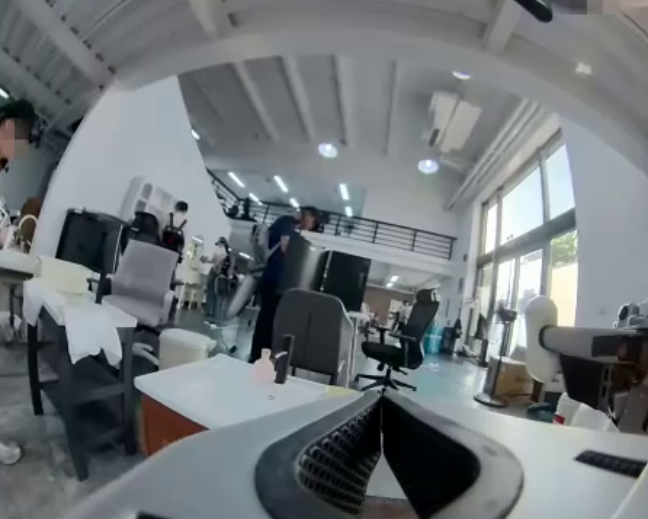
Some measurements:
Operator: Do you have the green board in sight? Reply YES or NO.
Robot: NO.
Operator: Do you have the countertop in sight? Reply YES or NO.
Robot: YES.
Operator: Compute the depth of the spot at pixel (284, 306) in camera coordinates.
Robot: 114 centimetres from the camera.
